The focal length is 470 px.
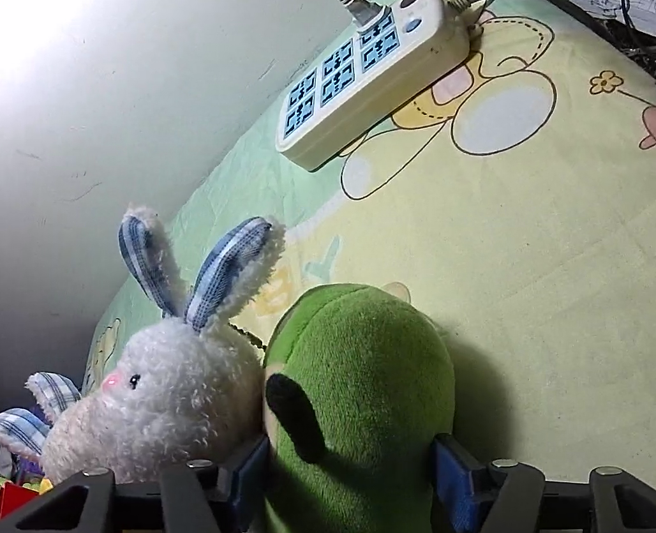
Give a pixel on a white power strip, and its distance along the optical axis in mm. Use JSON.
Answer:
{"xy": [365, 71], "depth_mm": 315}

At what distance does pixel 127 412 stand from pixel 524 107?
0.234 metres

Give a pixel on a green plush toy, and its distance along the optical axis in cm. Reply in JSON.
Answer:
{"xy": [365, 396], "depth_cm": 11.9}

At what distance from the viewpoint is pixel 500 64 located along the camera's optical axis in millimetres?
261

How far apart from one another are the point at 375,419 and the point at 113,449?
9.2 centimetres

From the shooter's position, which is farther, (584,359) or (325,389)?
(584,359)

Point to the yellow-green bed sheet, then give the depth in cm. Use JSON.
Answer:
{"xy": [607, 294], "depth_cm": 15.5}

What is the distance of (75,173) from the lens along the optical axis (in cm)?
57.4

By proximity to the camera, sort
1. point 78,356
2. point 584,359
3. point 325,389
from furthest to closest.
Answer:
point 78,356 > point 584,359 > point 325,389

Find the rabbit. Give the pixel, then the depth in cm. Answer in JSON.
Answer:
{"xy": [173, 415], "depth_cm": 14.2}

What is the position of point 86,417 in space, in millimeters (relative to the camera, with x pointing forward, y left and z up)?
(152, 89, -52)

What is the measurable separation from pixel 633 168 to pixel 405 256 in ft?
0.408

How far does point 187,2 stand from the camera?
1.461 ft

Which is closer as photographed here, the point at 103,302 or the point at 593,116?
the point at 593,116

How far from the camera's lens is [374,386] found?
12.1 cm

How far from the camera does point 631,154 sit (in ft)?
0.556

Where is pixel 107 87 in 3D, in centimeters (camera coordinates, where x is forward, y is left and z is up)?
(49.9, 26.3, 22.0)

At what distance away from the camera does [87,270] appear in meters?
0.699

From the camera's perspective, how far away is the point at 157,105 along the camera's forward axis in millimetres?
528

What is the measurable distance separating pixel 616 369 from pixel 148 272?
169mm

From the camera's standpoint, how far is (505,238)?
0.204m
